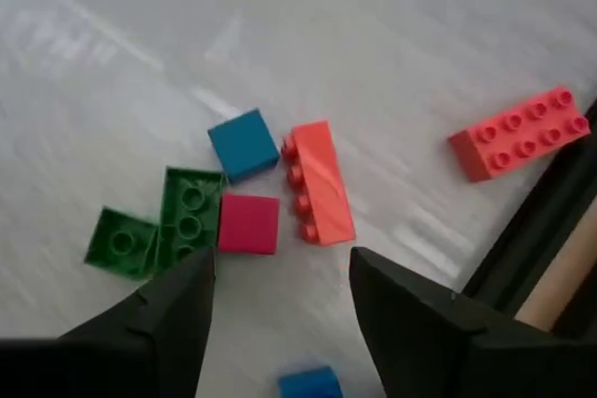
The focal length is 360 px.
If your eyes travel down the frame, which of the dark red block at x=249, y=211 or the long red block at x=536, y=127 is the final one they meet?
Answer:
the dark red block
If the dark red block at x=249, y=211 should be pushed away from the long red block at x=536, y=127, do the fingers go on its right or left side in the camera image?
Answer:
right
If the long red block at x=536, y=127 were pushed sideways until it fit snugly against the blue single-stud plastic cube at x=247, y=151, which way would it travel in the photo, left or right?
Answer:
left
